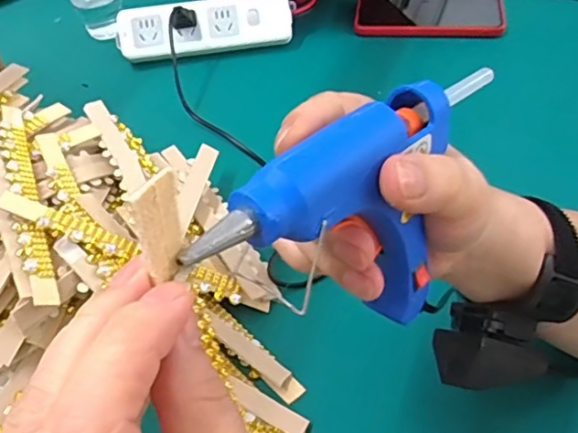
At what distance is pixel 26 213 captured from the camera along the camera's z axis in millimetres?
388

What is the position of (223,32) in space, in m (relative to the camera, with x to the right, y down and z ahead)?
(-0.072, -0.203, 0.616)

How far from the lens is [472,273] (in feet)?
0.923

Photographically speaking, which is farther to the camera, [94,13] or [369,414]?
[94,13]

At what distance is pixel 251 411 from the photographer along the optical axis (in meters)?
0.358

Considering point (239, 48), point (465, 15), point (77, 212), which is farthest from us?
point (465, 15)

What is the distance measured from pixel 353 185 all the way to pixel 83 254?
0.869 feet

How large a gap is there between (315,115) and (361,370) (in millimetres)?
235

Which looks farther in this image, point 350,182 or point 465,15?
point 465,15

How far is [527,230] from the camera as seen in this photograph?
0.276m

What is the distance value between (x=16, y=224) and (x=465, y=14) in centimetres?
56.6

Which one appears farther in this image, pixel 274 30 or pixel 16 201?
pixel 274 30

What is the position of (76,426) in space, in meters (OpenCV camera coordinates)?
(-0.041, 0.041, 0.108)

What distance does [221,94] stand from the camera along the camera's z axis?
622 mm

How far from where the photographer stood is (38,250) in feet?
1.244

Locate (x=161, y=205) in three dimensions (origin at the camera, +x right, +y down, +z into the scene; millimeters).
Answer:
(-32, -3, 140)

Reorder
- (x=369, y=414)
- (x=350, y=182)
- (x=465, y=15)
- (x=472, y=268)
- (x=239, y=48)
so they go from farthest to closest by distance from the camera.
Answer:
(x=465, y=15)
(x=239, y=48)
(x=369, y=414)
(x=472, y=268)
(x=350, y=182)

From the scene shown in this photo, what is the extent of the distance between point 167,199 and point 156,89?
1.715ft

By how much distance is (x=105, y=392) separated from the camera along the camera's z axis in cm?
11.2

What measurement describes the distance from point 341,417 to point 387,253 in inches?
7.01

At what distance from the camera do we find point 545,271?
0.933ft

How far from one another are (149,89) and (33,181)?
25.1 centimetres

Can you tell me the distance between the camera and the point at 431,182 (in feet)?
0.633
